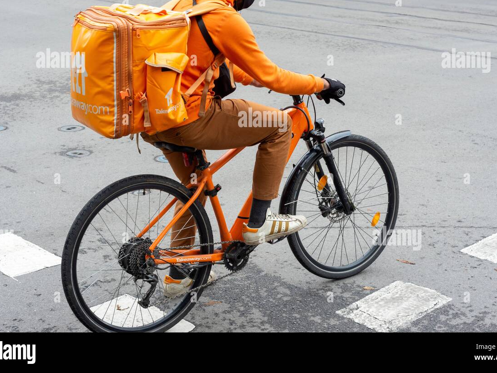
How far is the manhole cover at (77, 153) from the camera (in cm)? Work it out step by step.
Edge pixels: (64, 153), (91, 153)
Real size ≈ 23.9 cm
Size in the image = 91 − 64 = 27 px
Focal length ≈ 720 px
Depth = focal length × real size ÷ size in the image = 720 × 23.9 ÷ 27 = 637.3 cm
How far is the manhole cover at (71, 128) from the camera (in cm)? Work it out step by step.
Edge pixels: (58, 128), (84, 128)
Real size ≈ 26.1 cm
Size in the image = 84 − 58 = 26 px
Depth = focal length × real size ÷ size in the image = 720 × 26.1 ÷ 26 = 722.8 cm
